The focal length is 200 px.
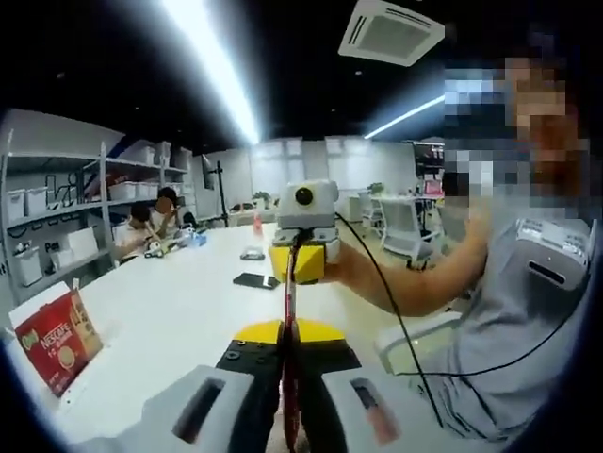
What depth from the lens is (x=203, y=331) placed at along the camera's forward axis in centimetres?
39.3

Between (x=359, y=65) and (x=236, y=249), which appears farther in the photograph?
(x=359, y=65)

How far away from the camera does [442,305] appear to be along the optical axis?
0.893ft

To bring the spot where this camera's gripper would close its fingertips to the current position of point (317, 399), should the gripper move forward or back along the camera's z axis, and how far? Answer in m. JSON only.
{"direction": "back", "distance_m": 0.082}

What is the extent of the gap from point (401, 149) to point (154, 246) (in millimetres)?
6004

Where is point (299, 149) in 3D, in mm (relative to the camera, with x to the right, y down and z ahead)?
(98, -2049, 4907)

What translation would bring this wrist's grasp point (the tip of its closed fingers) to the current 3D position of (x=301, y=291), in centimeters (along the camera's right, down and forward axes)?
(1.9, 13.6, 45.1)

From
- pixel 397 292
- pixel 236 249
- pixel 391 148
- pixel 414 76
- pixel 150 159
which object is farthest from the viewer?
pixel 391 148

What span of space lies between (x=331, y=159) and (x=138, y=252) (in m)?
4.725

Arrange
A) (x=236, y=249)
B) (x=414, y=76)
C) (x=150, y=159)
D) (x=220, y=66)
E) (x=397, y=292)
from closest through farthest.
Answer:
1. (x=397, y=292)
2. (x=236, y=249)
3. (x=220, y=66)
4. (x=414, y=76)
5. (x=150, y=159)

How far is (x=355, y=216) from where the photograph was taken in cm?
483.7

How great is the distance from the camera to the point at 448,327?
0.377m

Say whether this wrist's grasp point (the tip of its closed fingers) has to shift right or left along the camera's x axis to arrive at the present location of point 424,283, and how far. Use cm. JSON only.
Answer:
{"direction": "right", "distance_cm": 23.3}

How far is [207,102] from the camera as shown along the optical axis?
8.170 ft

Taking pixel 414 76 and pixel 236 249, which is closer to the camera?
pixel 236 249

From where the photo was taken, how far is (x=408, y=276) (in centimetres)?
30.3

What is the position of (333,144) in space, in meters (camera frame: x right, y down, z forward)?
(1.000, -2.214, 4.897)

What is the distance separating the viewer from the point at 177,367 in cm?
26.7

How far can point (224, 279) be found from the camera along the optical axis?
0.691 metres

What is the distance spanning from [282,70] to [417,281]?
9.044ft

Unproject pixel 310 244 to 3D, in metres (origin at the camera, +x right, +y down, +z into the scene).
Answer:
(0.016, 0.017, 0.207)

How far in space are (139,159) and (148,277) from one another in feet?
9.459

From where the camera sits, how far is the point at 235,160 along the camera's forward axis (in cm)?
492.5

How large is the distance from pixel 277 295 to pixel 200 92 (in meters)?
2.960

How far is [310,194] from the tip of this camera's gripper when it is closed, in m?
0.152

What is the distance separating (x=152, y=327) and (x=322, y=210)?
52.2 centimetres

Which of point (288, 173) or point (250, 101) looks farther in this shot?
point (288, 173)
